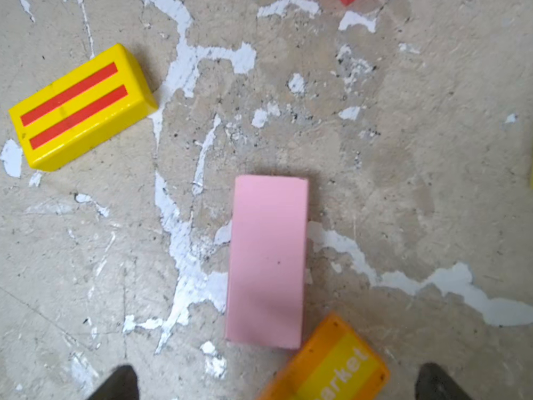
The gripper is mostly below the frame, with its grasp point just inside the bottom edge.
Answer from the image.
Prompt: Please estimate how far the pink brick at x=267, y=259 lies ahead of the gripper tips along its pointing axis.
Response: ~2.0in

